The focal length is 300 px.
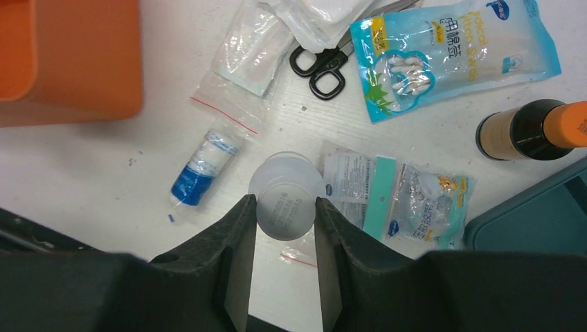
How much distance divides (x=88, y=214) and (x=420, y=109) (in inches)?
14.86

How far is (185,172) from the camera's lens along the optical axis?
11.49 inches

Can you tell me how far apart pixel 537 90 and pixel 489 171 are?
0.09 m

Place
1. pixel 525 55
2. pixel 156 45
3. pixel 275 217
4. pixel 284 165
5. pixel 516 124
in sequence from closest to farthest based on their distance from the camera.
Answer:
pixel 275 217
pixel 284 165
pixel 516 124
pixel 525 55
pixel 156 45

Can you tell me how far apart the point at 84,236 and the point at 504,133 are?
0.43 m

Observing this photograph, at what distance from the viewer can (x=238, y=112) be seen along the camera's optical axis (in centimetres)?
30.6

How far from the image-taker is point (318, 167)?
0.30 metres

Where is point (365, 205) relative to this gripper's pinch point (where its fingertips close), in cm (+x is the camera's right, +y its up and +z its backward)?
(7.1, -1.9, -12.5)

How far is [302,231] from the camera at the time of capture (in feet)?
0.46

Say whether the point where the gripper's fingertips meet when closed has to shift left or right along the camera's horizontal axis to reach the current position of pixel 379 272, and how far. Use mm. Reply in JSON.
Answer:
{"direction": "right", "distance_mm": 16}

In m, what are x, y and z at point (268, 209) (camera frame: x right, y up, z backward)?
(-0.011, -0.021, -0.140)

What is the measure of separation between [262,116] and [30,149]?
28.6cm

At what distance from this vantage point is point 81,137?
342 mm

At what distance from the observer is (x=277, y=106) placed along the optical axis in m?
0.31

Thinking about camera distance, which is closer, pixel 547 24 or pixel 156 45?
pixel 547 24

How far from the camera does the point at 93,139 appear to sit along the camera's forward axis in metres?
0.34

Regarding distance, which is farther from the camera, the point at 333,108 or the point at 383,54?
the point at 333,108

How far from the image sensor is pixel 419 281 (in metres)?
0.04

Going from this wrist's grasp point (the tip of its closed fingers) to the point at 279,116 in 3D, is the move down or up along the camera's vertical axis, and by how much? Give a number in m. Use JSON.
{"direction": "up", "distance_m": 0.068}

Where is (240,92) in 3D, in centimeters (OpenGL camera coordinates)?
(-5.2, 7.5, -30.7)

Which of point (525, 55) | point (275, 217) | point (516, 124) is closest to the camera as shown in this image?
point (275, 217)

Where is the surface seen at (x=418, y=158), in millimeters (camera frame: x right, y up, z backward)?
(122, 7, -288)

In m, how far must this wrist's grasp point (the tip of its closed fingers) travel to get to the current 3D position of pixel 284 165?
0.02

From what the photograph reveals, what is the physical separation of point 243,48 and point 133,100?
12.6 cm

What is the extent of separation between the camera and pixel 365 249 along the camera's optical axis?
0.266 ft

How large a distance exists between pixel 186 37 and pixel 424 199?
11.47 inches
